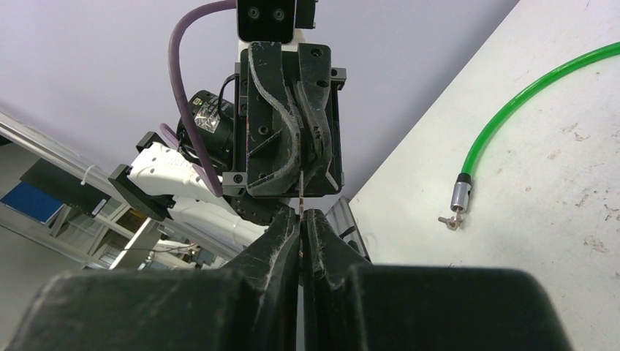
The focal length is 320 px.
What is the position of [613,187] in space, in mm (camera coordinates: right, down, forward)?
(288, 12, 295)

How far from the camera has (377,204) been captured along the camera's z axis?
0.66 metres

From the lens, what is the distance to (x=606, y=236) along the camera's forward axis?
27.7 cm

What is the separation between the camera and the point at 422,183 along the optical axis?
563 millimetres

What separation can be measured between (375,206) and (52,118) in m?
0.73

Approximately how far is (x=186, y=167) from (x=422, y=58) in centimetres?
56.5

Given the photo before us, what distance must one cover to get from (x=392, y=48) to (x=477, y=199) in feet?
1.34

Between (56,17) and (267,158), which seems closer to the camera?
(267,158)

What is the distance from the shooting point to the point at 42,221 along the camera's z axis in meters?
2.45

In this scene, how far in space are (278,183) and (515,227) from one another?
1.063 ft

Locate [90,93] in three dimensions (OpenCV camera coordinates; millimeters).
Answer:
(-466, -175, 673)

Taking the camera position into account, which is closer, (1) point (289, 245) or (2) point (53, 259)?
(1) point (289, 245)

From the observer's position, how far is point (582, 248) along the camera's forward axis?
11.33 inches

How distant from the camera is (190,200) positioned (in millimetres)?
488

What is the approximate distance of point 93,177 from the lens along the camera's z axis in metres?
0.72

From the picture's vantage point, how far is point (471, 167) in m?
0.46

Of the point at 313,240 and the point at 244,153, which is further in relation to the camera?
the point at 244,153
